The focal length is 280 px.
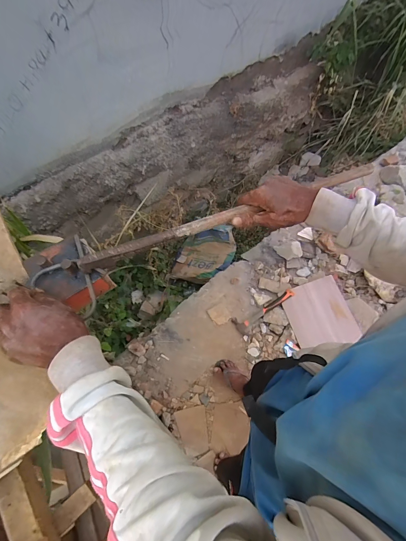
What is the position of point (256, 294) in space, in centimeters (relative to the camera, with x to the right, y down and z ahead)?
(28.5, 12.8, 149.7)

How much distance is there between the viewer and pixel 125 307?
1825 mm

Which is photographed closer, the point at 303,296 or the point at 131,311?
the point at 303,296

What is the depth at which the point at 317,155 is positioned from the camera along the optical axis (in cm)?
247.0

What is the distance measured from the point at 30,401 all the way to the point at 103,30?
3.825 ft

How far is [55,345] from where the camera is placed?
33.6cm

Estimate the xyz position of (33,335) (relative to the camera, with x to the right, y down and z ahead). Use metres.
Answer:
(-0.203, 0.078, 0.337)

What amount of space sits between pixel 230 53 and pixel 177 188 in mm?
727

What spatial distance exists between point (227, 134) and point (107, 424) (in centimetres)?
180.2

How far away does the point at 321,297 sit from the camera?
1.393m

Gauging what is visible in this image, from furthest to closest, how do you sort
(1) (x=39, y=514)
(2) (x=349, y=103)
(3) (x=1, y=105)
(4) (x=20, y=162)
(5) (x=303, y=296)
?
(2) (x=349, y=103) → (5) (x=303, y=296) → (4) (x=20, y=162) → (3) (x=1, y=105) → (1) (x=39, y=514)

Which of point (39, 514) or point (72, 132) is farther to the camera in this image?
point (72, 132)

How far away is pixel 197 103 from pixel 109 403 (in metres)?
1.602

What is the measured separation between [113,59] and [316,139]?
6.350 feet

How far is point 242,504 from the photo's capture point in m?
0.258

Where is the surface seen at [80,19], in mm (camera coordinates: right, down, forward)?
(-389, -800, 897)

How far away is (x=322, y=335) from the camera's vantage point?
53.02 inches

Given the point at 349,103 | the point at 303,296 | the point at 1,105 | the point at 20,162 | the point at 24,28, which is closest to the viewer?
the point at 24,28

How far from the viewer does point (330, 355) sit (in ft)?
1.620

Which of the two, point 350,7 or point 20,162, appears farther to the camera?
point 350,7

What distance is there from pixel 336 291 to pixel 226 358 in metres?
0.638

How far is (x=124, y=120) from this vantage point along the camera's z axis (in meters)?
1.302

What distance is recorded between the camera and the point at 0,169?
111.4cm
